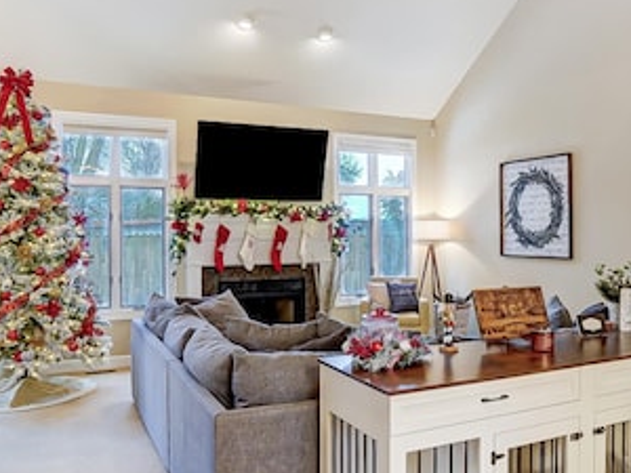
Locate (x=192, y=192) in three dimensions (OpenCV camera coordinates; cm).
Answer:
(-128, -48, 669)

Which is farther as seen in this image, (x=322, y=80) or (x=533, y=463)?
(x=322, y=80)

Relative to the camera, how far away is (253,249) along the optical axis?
22.3ft

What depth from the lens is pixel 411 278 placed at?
7.47m

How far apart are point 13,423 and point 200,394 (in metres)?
2.54

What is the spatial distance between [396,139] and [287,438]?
5.73 m

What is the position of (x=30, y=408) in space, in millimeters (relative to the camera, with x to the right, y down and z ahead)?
(-2153, 1333, 4972)

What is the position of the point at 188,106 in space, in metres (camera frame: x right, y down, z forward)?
(-1.33, -1.42, 6.70)

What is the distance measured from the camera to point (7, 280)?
501cm

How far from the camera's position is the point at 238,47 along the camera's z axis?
6234 mm

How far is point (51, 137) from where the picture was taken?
526cm

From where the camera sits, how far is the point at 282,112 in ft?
23.3

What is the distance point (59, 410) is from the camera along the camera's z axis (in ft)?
16.2

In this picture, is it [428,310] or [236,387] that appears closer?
[236,387]

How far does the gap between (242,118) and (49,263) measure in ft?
8.89

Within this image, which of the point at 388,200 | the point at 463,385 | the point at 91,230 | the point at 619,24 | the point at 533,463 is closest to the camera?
the point at 463,385

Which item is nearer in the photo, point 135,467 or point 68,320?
point 135,467

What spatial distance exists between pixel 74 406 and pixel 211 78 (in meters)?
3.45

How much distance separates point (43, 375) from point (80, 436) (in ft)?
5.43

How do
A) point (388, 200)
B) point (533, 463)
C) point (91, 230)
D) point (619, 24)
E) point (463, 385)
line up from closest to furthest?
point (463, 385) < point (533, 463) < point (619, 24) < point (91, 230) < point (388, 200)

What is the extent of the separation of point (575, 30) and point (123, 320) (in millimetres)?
5454

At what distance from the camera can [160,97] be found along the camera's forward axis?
6603 millimetres

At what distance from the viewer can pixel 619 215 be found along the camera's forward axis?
5.05 m
